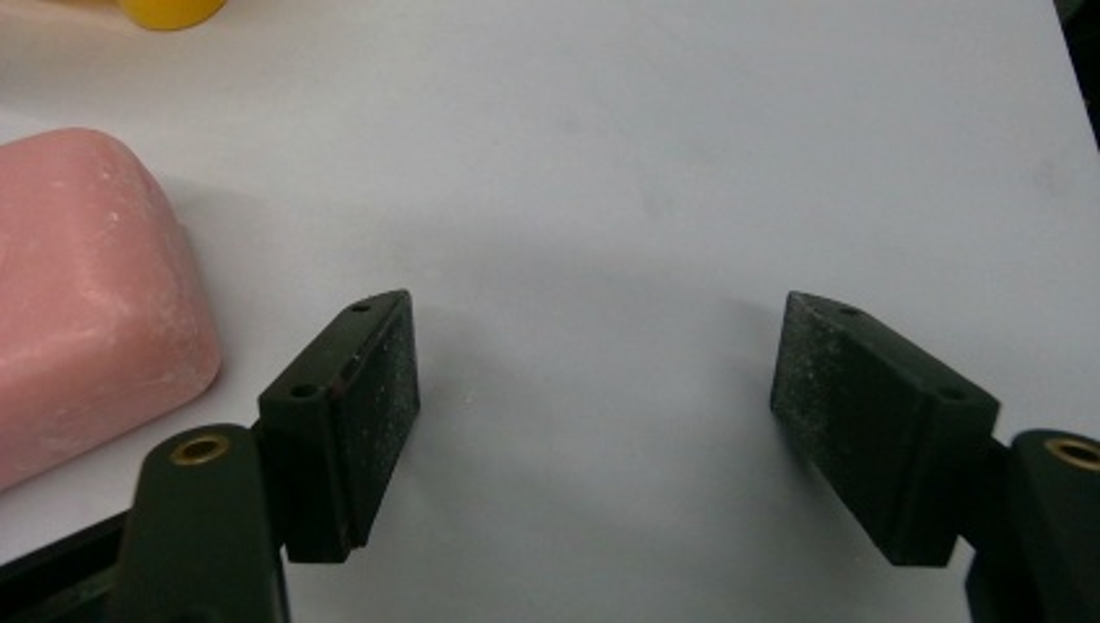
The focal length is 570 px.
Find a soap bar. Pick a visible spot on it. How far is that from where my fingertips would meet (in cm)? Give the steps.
Where the fingertips would meet: pixel (593, 344), depth ≈ 11.2 cm
Soap bar: pixel (107, 336), depth ≈ 8.3 cm
Forward = object depth − fingertip depth = 8.3 − 11.2 = -2.9 cm
Right of the fingertips ≈ -7.5 cm
Down from the fingertips ≈ -0.3 cm
Distance = √(forward² + right² + down²) = √((-2.9)² + (-7.5)² + (-0.3)²) = 8.0 cm
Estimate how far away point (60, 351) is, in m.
0.082
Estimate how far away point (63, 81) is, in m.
0.146
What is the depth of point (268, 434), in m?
0.061
